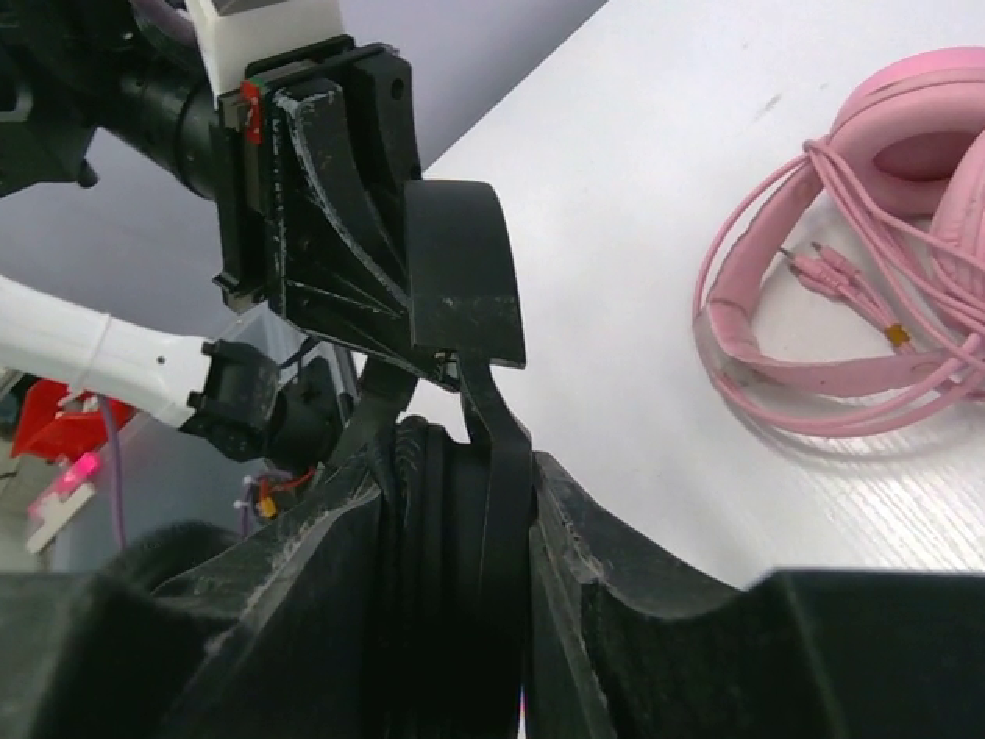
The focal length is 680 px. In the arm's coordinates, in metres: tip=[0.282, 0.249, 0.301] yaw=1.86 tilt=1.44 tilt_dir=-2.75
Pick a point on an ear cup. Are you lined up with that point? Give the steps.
Ear cup: pixel (913, 117)
Where the gripper would land if lowered straight down: (794, 638)
Gap right in the picture: about 0.131 m
Gap up in the picture: about 0.222 m
Picture right, in the arm's axes = (cos(yaw), sin(yaw)) = (cos(1.86), sin(1.86)) = (-0.285, 0.958)
Picture up, in the arm's axes = (-sin(yaw), cos(yaw)) = (-0.958, -0.285)
Move = gap right * picture right + gap up * picture up = 0.131 * (-0.285, 0.958) + 0.222 * (-0.958, -0.285) = (-0.250, 0.062) m
New position = tip + move = (0.282, 0.249) + (-0.250, 0.062) = (0.032, 0.311) m
Length of the move = sqrt((-0.250)^2 + 0.062^2) = 0.258 m
Lined up (within 0.02 m)? 0.258 >= 0.02, so no
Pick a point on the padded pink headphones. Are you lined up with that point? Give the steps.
Padded pink headphones: pixel (977, 117)
Where the gripper would land if lowered straight down: (794, 638)
Gap right in the picture: about 0.155 m
Gap up in the picture: about 0.211 m
Picture right, in the arm's axes = (cos(yaw), sin(yaw)) = (cos(1.86), sin(1.86)) = (-0.285, 0.958)
Picture up, in the arm's axes = (-sin(yaw), cos(yaw)) = (-0.958, -0.285)
Move = gap right * picture right + gap up * picture up = 0.155 * (-0.285, 0.958) + 0.211 * (-0.958, -0.285) = (-0.246, 0.088) m
New position = tip + move = (0.282, 0.249) + (-0.246, 0.088) = (0.036, 0.337) m
Length of the move = sqrt((-0.246)^2 + 0.088^2) = 0.261 m
Lined up (within 0.02 m)? 0.261 >= 0.02, so no
